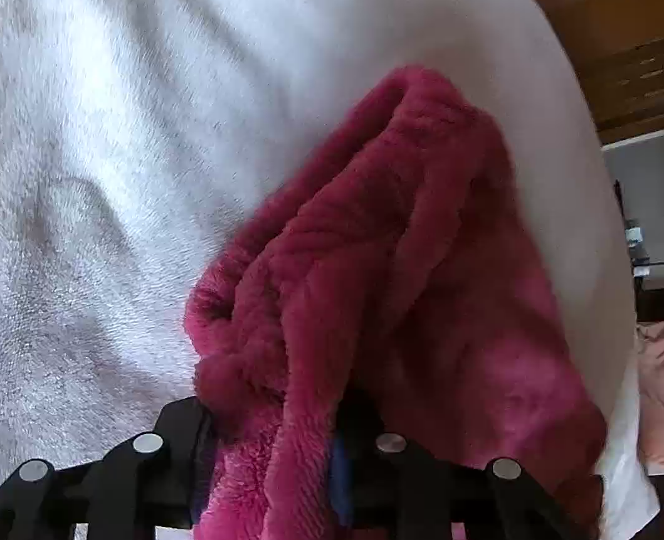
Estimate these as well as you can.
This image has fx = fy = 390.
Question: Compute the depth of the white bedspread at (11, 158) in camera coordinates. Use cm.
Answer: 10.4 cm

